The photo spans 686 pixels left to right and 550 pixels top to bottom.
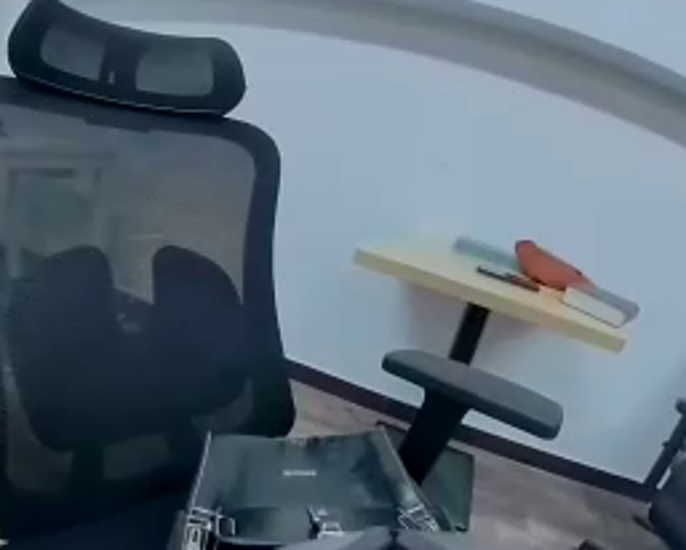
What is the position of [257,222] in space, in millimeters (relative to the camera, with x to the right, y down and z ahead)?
(-138, -85, 657)

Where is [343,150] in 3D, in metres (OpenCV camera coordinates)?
(-0.003, -0.424, 1.375)

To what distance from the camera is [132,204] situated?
0.518m

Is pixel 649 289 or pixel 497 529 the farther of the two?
pixel 649 289

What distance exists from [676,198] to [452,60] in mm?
848

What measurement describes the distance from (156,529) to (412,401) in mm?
1128

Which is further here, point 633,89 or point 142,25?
point 142,25

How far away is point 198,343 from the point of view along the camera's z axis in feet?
1.791

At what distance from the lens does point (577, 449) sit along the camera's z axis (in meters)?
1.276

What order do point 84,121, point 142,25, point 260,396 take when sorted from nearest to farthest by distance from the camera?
point 84,121 < point 260,396 < point 142,25

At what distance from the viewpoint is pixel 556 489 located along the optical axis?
1.219m

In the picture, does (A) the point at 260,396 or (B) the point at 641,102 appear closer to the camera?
(A) the point at 260,396

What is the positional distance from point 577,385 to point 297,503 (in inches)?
49.08

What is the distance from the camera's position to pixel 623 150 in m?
1.097

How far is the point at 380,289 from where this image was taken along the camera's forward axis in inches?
55.27

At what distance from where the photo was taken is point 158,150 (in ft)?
1.840

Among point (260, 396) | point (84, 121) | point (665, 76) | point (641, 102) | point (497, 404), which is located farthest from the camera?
point (641, 102)

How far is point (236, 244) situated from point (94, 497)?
0.407m

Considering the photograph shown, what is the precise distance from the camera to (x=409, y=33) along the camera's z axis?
1.248m

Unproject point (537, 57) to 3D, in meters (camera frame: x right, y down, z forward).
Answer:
(0.588, -0.706, 1.136)

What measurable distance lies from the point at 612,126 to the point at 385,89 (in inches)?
28.89

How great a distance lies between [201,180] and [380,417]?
3.785 ft

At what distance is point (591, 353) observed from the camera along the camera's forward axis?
121.6 cm
